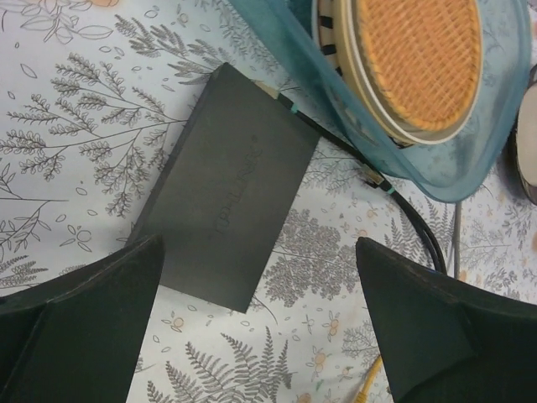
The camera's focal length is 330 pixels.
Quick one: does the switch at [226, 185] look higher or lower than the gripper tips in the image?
higher

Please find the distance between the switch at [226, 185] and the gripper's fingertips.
approximately 9.7 centimetres

